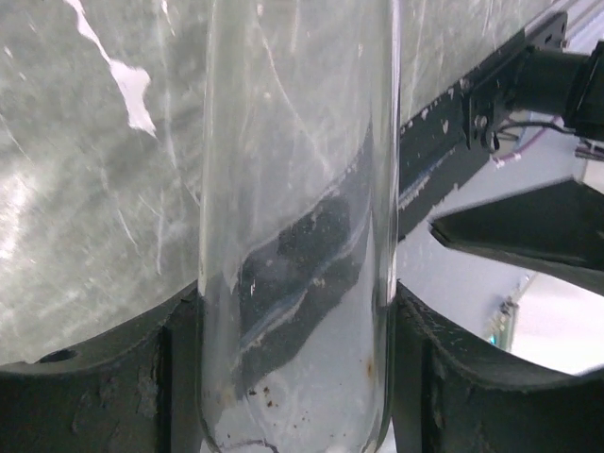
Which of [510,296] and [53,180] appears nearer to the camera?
[53,180]

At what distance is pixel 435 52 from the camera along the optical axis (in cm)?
33.5

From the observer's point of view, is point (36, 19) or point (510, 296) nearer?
point (36, 19)

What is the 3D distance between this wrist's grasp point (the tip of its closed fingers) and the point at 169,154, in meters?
0.116

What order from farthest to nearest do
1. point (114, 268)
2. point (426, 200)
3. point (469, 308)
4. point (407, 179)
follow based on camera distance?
point (469, 308)
point (426, 200)
point (407, 179)
point (114, 268)

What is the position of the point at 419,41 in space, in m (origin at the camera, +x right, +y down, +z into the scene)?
(0.093, -0.146, 0.318)

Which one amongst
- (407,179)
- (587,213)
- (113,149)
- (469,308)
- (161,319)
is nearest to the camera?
(161,319)

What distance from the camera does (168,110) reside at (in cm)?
21.2

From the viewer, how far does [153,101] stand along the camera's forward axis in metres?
0.205

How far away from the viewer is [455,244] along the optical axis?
0.478 ft

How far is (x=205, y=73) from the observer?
0.710 ft

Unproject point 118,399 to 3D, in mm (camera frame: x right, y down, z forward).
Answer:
(-28, 26, 62)

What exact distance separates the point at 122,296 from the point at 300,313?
0.545ft

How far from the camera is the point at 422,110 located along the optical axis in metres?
0.354

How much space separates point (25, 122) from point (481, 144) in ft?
1.341

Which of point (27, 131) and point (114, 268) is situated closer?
point (27, 131)

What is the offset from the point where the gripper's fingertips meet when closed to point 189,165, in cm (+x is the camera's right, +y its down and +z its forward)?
(-6.3, -5.2, 8.2)

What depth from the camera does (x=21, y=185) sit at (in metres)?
0.183

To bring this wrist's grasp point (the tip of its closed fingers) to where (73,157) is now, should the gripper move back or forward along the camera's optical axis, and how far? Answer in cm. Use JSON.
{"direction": "forward", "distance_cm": 4.3}

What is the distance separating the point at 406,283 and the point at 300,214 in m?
0.366

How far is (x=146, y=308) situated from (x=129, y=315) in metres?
0.010

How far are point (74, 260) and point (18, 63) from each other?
9.3 cm

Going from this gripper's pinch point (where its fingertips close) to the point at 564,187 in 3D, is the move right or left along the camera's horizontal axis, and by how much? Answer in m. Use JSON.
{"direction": "right", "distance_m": 0.108}

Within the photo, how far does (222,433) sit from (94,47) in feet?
0.547

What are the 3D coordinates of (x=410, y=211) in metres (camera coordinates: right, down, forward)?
(0.106, -0.014, 0.393)

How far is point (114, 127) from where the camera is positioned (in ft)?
0.651

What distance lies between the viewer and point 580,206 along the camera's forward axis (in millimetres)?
152
